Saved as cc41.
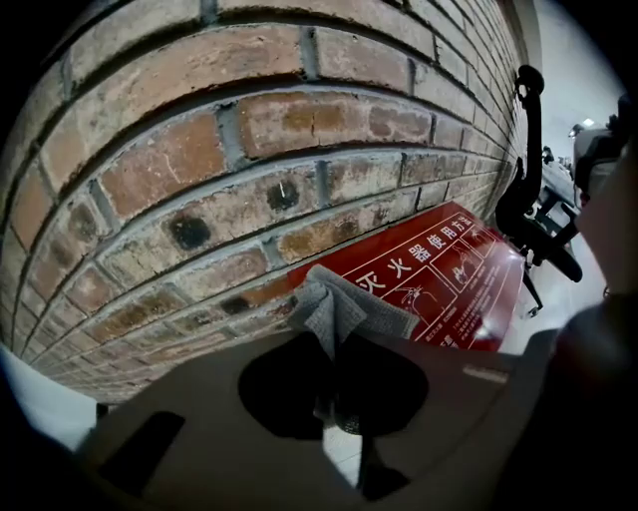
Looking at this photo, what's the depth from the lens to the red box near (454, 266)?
Approx. 0.142 m
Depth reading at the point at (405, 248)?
Approx. 0.166 m
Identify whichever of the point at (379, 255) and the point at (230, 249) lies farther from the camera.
The point at (379, 255)
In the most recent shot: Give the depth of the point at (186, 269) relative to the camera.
Approx. 0.119 m
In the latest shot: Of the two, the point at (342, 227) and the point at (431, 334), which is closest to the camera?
The point at (431, 334)
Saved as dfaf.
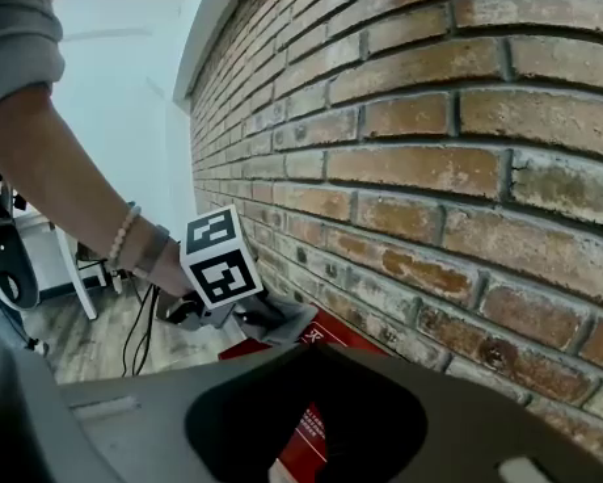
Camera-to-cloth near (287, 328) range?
Approx. 0.311 m
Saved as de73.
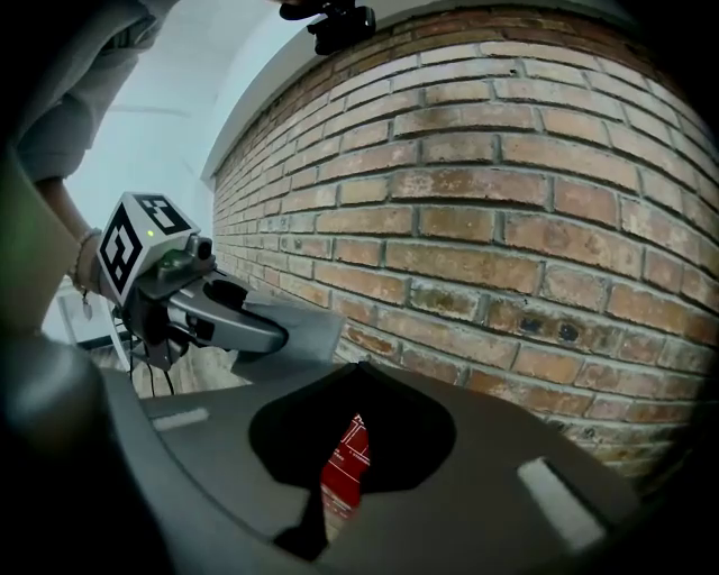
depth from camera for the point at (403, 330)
Approx. 0.293 m
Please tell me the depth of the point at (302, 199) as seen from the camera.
Approx. 0.408 m
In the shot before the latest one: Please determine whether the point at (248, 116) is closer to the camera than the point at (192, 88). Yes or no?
Yes
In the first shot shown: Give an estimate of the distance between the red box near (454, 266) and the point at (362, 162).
Approx. 0.158 m
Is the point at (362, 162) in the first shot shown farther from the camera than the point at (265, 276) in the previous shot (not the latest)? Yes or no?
No
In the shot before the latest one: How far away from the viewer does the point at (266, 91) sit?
Approx. 0.410 m
